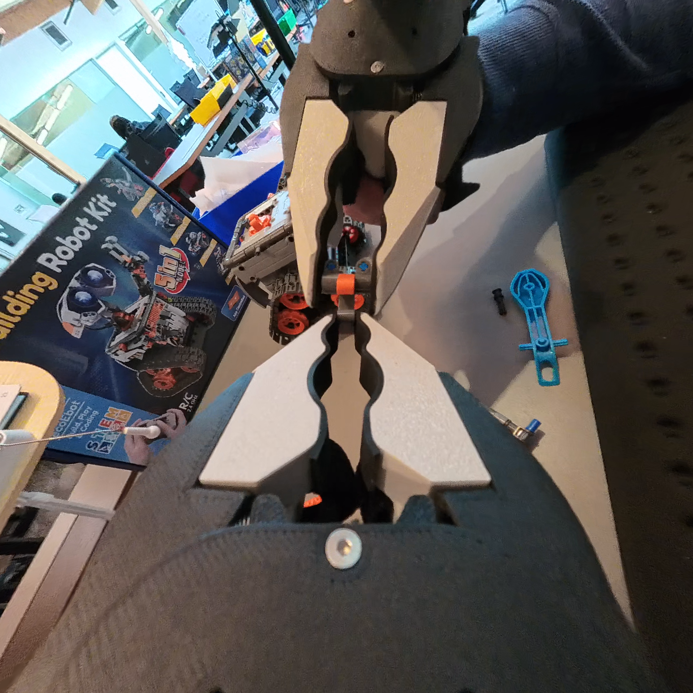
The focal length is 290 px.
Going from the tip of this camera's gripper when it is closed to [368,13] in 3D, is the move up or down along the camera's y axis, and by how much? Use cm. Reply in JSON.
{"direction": "up", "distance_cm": 14.4}

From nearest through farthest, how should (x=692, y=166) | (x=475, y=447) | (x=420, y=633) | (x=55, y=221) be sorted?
(x=420, y=633), (x=475, y=447), (x=692, y=166), (x=55, y=221)

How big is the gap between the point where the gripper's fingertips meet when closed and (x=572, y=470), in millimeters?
160

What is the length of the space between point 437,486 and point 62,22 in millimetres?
8423

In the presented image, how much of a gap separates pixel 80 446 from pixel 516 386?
421 millimetres

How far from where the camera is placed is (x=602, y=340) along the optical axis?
180 millimetres

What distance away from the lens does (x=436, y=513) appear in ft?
0.198

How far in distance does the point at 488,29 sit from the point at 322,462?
11.14 inches

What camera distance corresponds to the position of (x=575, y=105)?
0.217 metres

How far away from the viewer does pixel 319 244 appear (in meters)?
0.139

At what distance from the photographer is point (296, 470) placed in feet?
0.220

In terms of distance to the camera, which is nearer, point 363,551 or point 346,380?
point 363,551

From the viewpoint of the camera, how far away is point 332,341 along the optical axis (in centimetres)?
12.7

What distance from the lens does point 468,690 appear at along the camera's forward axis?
0.036 m

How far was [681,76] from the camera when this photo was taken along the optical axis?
0.209 meters

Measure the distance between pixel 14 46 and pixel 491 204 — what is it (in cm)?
798.4

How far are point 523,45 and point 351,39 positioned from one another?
0.129 metres

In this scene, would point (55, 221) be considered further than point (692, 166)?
Yes

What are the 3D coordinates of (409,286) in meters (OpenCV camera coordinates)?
(0.067, -0.063, 0.307)

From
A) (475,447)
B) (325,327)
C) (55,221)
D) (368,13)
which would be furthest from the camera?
(55,221)

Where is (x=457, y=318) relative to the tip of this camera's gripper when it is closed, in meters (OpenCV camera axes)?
(0.099, -0.010, 0.107)

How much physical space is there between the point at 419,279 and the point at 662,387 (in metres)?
0.198

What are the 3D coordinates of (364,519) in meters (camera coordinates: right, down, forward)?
(0.013, 0.128, 0.215)

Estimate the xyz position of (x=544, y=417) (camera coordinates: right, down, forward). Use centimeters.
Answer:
(12.9, 4.7, 19.0)

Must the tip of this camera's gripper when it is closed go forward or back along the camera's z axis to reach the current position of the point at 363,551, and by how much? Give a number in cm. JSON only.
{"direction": "back", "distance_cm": 10.2}

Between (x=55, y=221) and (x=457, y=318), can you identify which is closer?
(x=457, y=318)

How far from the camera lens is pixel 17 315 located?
0.274 metres
